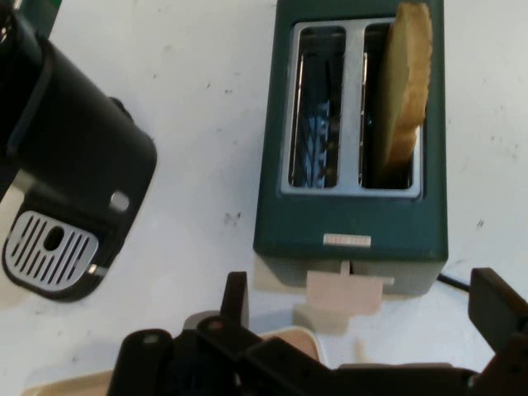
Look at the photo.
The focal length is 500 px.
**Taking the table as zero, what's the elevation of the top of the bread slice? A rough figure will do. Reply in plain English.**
Measured up from the table, the highest point of the bread slice is at 21cm.

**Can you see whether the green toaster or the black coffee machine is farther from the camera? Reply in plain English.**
Measured from the camera, the farther of the green toaster and the black coffee machine is the black coffee machine.

